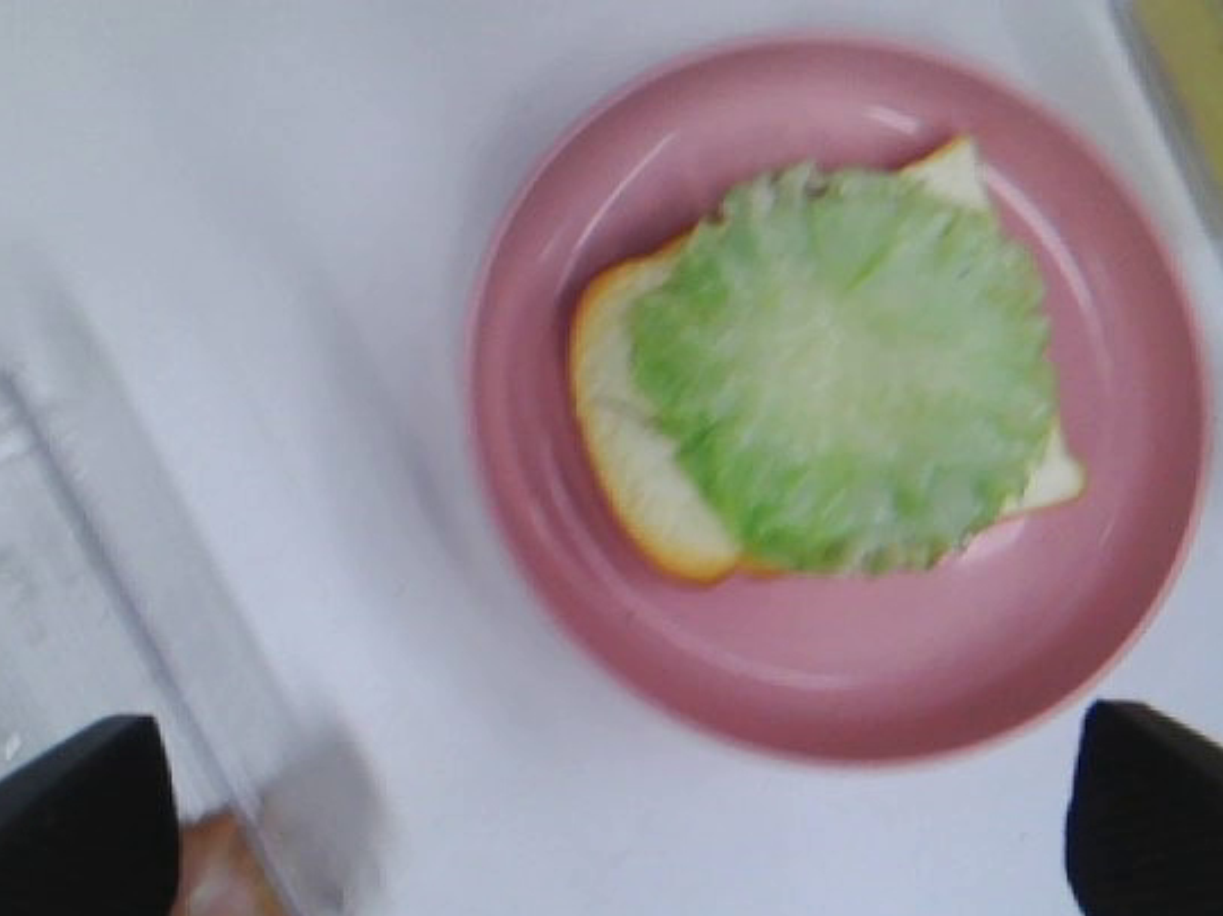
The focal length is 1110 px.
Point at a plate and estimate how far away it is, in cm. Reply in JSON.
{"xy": [909, 666], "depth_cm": 32.5}
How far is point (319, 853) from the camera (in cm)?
32.4
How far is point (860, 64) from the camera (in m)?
0.309
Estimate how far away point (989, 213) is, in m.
0.308
